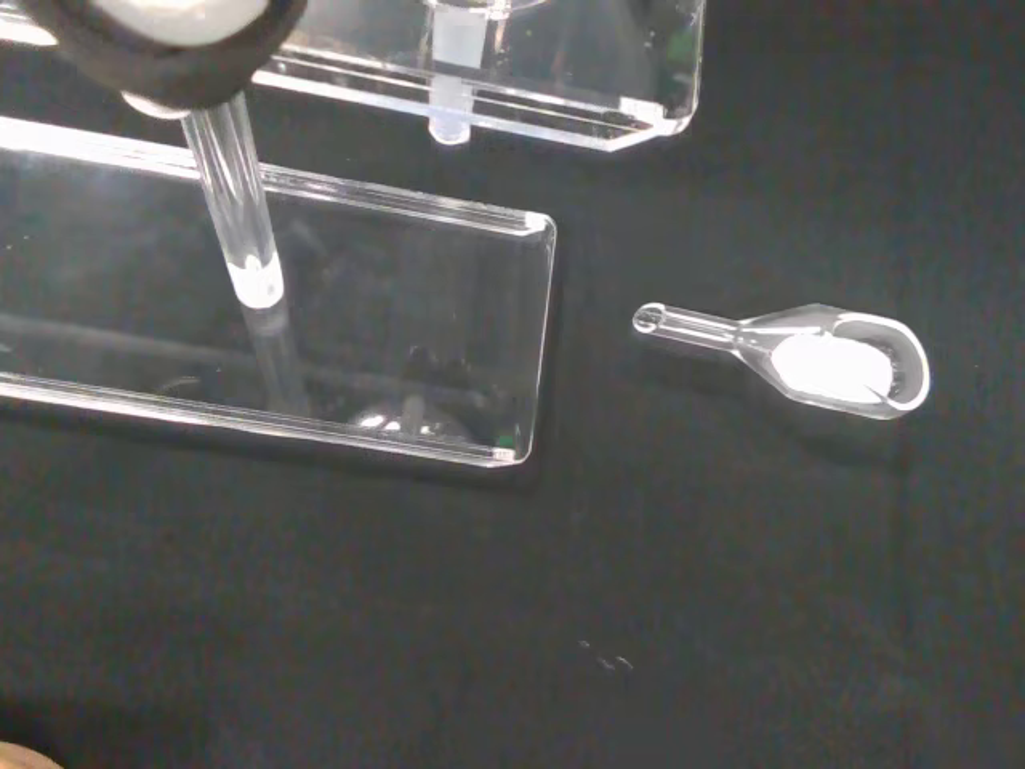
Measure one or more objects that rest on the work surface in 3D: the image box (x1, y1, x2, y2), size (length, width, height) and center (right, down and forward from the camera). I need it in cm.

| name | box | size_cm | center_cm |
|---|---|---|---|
| clear glass weighing funnel | [633, 303, 931, 420] | [10.4, 3.2, 2.2] | [9.7, -1.1, 34.9] |

